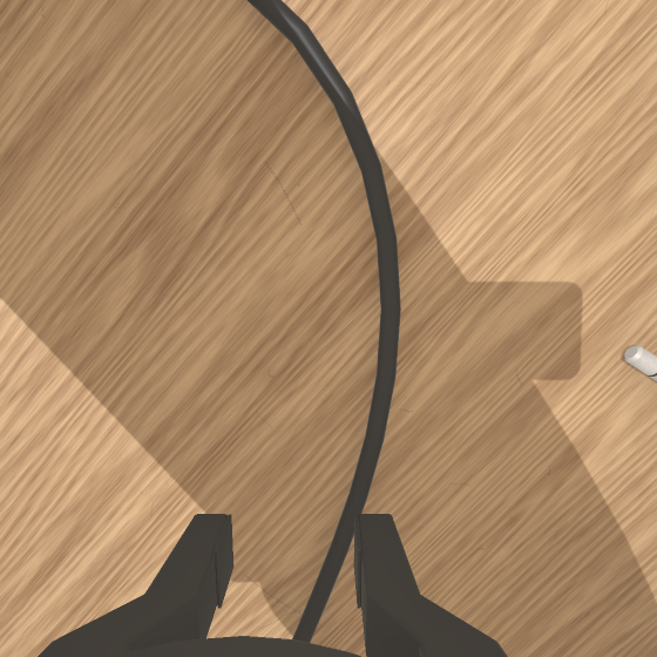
Input: Work out how far pixel (503,248) is from pixel (522,13). (in cm)
Output: 6.9 centimetres
Input: quick q: pixel (387,100) under 5.5 centimetres from the cam? Return a boolean.
Output: False
Input: What's the distance to pixel (28,59) from the camera position? (in cm)
Output: 12.6 centimetres
Input: depth of pixel (166,105)
(in cm)
Output: 12.8 centimetres
Input: Is pixel (631,462) nearer the camera than pixel (522,13), or is it the reverse?
Output: Pixel (522,13)
